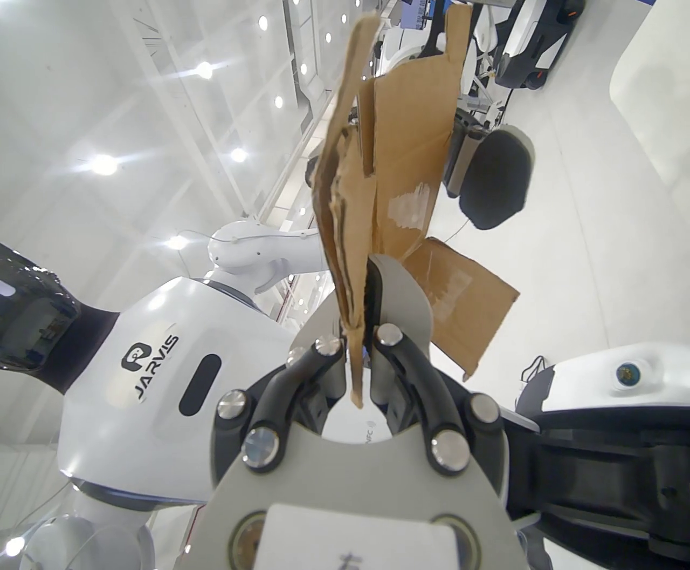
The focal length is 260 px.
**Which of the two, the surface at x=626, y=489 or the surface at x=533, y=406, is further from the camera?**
The surface at x=533, y=406

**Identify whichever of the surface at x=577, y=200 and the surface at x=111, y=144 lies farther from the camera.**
The surface at x=111, y=144

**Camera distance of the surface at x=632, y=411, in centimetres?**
47.9 cm

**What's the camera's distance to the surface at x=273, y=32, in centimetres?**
441.5 cm

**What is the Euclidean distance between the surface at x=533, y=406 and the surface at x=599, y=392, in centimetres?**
25.5 cm

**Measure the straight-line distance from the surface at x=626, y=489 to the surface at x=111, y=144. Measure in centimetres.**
507.6 cm

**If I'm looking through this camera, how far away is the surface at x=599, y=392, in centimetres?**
56.5 cm

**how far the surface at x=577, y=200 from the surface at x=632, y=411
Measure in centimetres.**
131.3 cm

